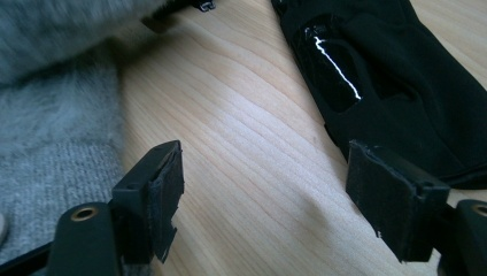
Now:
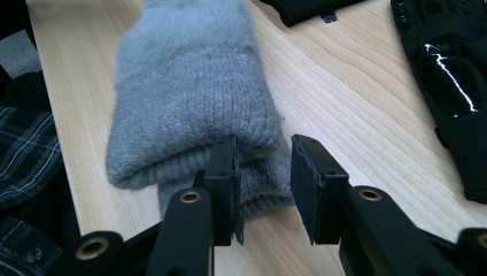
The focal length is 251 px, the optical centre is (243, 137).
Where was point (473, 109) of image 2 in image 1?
[358, 97]
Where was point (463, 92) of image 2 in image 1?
[345, 79]
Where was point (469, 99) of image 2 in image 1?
[352, 86]
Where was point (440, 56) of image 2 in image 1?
[318, 40]
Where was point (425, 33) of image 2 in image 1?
[301, 15]
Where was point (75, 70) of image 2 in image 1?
out of view
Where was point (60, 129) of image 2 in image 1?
out of view
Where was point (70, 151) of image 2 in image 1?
out of view
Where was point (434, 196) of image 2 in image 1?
[331, 209]
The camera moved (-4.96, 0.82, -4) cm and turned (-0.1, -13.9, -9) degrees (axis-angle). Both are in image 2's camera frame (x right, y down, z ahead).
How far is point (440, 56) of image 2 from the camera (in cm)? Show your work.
Match in image 1: (318, 40)
Lens distortion: small
Without the rotation = (318, 40) rotated by (0.1, 13.9, 9) degrees = (408, 47)
Shift in x = 408 - 440 = -32 px
Pixels from centre = 408 - 243 = 165 px
Depth = (focal length * move right - pixels from centre * move ahead) / shift = (251 * (-4.96) - 165 * (-4)) / (-32) = (-1244.96 - (-660)) / (-32) = -584.96 / (-32) = 18.3 cm
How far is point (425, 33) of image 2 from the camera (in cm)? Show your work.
Match in image 1: (301, 15)
Lens distortion: small
Without the rotation = (301, 15) rotated by (0.1, 13.9, 9) degrees = (392, 19)
Shift in x = 392 - 425 = -33 px
Pixels from centre = 392 - 243 = 149 px
Depth = (focal length * move right - pixels from centre * move ahead) / shift = (251 * (-4.96) - 149 * (-4)) / (-33) = (-1244.96 - (-596)) / (-33) = -648.96 / (-33) = 19.7 cm
